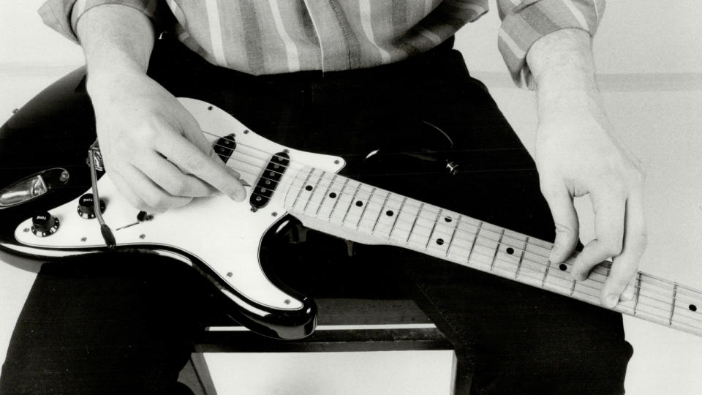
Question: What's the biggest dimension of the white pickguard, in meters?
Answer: About 0.285 metres

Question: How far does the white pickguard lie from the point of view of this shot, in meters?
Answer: About 0.568 metres

